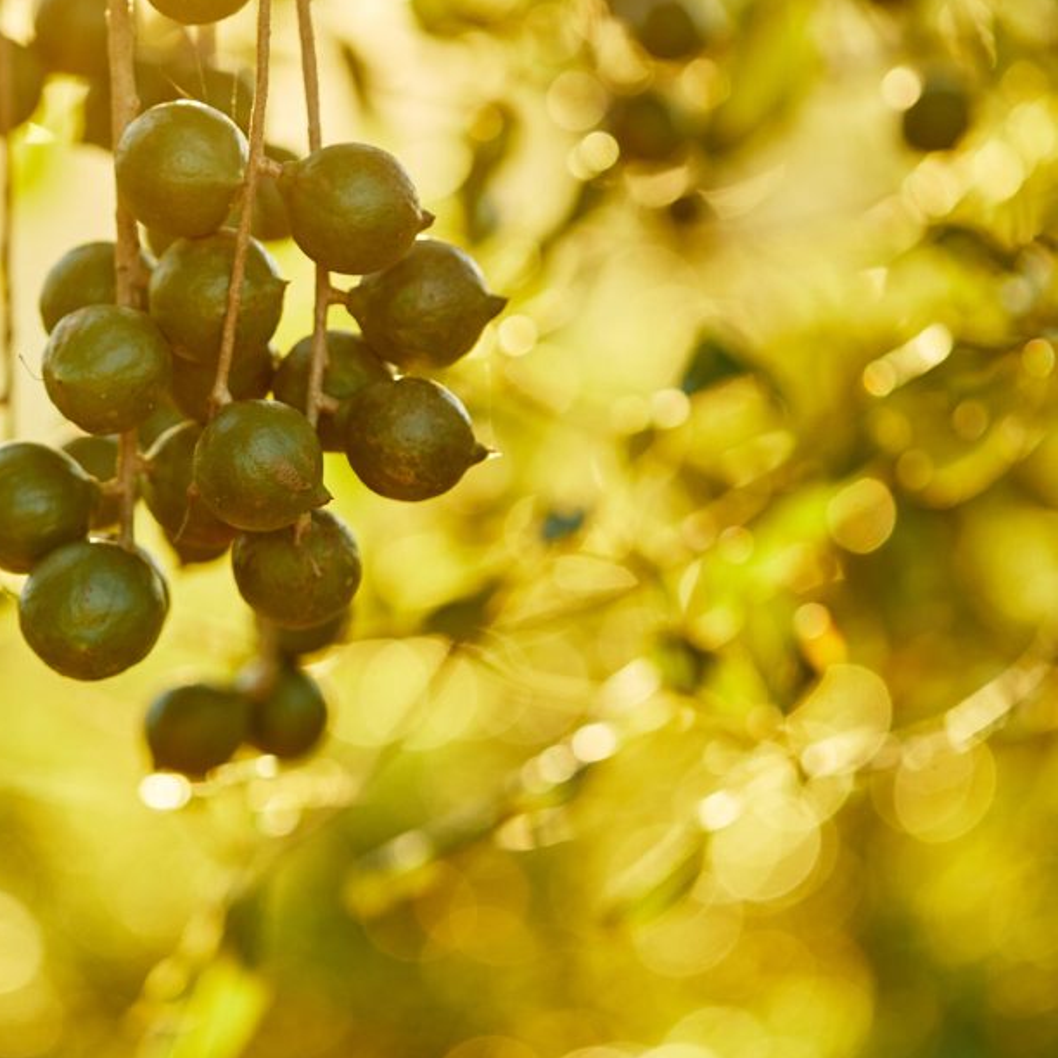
Q: For this image, determine the depth of the dark green nut at <424, 306>.
A: Somewhere near 567 mm.
Q: What is the distance between the camera and the branch at <121, 83>?
A: I'd estimate 546 mm.
Q: Width of the dark green nut at <424, 306> please.
A: 32 mm, roughly.
